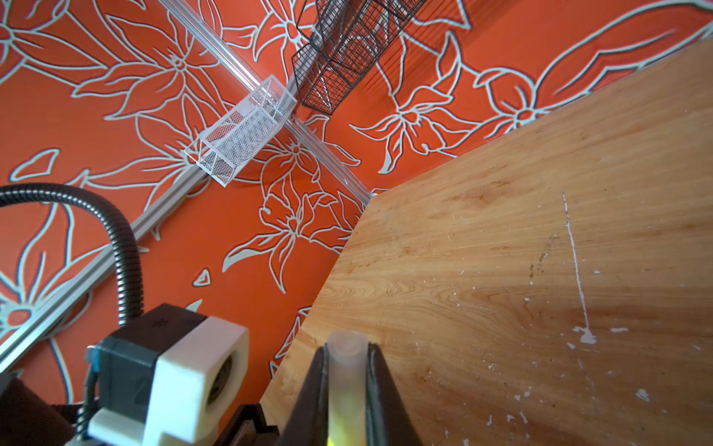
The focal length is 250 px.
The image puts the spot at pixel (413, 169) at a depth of 70.5 cm.
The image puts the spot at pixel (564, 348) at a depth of 21.6 cm.
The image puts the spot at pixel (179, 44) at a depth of 67.5 cm.
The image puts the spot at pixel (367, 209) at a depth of 80.6 cm.
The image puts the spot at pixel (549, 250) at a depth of 27.9 cm.
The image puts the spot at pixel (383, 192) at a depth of 79.5 cm.
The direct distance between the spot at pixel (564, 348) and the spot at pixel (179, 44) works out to 95.9 cm.
